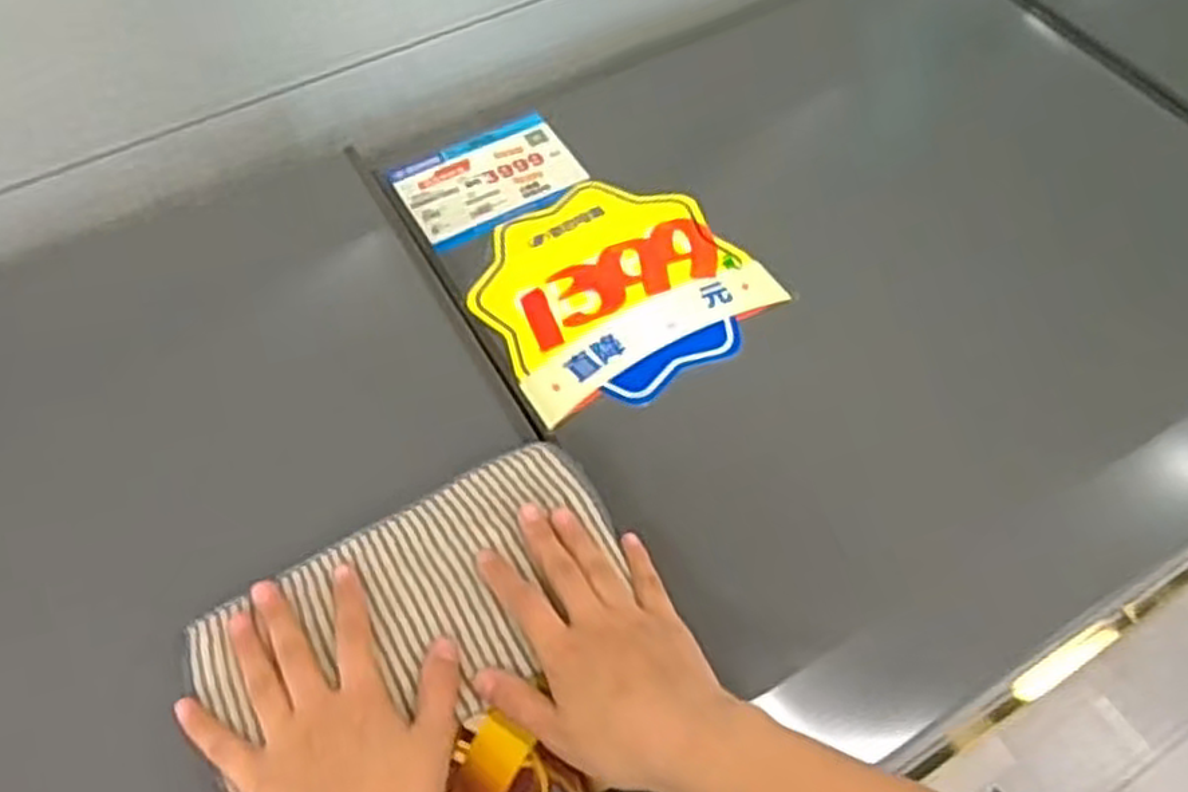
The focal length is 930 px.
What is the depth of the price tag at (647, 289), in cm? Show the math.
Endpoints: (534, 410), (761, 261)
Real size: about 19.8 cm
Size in the image = sqrt((761 - 534)^2 + (410 - 261)^2) = 272 px
Distance from the camera = focal length * real size / size in the image = 930 * 19.8 / 272 = 67.7 cm
